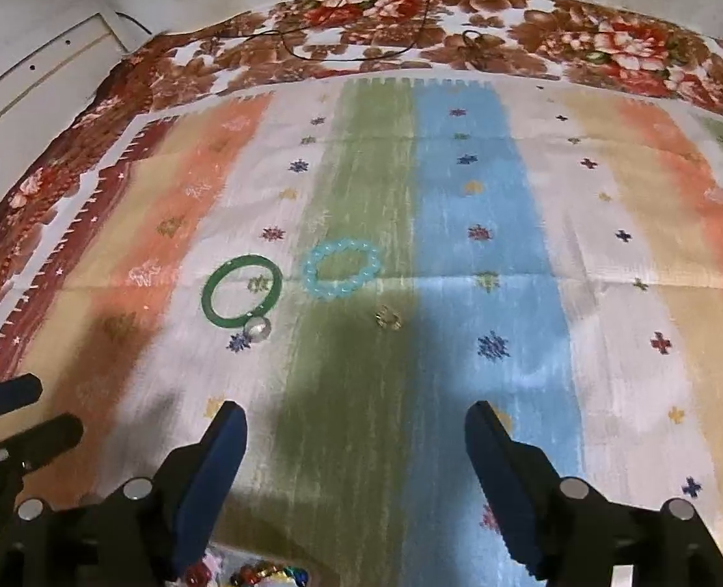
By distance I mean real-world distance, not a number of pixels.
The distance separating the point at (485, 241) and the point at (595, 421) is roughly 17.7 centimetres.
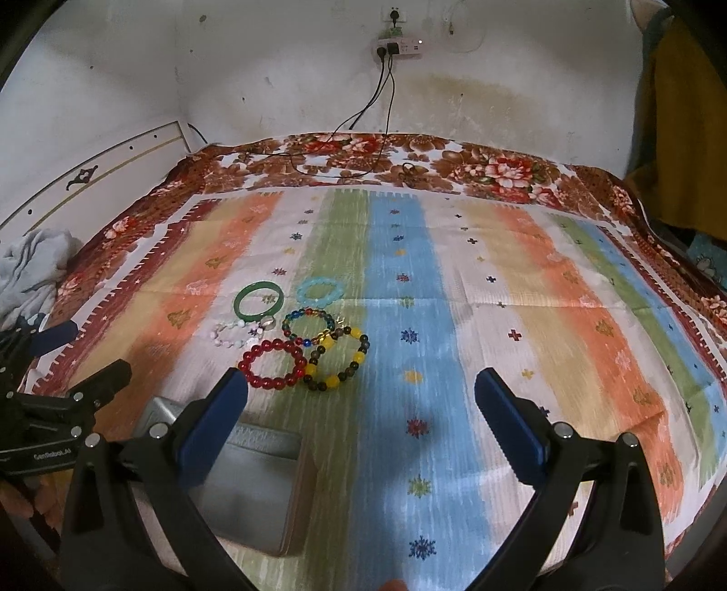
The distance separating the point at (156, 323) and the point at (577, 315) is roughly 64.6 centimetres.
